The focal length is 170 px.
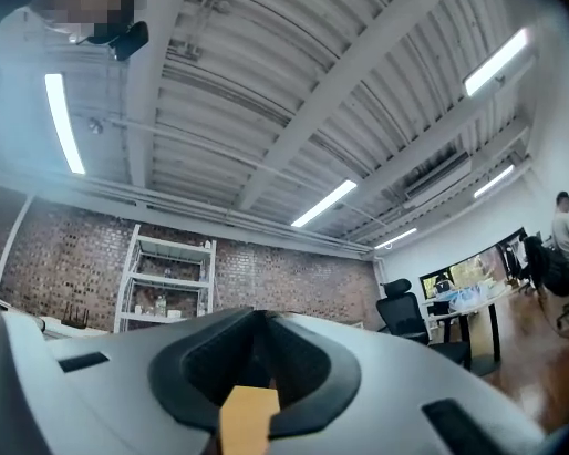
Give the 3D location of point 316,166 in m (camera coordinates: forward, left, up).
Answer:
(2.354, -0.466, 0.871)

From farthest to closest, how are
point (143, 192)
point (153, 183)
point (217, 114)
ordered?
point (153, 183)
point (143, 192)
point (217, 114)

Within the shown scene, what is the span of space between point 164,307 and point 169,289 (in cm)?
57.8

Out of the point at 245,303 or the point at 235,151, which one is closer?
the point at 235,151

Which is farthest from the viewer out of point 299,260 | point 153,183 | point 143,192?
point 299,260

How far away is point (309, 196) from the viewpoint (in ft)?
9.691

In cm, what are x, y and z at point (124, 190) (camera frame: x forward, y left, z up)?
(163.6, 213.3, 50.6)

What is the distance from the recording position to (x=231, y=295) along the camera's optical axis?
7.729 ft

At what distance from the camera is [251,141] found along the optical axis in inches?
72.67

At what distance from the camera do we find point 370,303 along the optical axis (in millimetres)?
4470

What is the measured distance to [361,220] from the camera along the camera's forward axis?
4.027 meters

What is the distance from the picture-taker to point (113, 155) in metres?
1.474

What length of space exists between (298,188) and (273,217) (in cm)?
92.1

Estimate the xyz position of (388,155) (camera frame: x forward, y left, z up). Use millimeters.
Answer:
(2282, -1583, 1066)

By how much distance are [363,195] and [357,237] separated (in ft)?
6.533

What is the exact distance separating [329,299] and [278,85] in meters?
3.827

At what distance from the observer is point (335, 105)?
1.274m

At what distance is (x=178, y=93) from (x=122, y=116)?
2.555 ft

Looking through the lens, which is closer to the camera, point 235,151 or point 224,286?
point 235,151

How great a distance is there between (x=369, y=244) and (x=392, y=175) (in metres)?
3.071

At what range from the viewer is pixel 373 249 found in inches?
184.70

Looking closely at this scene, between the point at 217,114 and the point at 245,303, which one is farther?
the point at 245,303

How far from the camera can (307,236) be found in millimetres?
3476
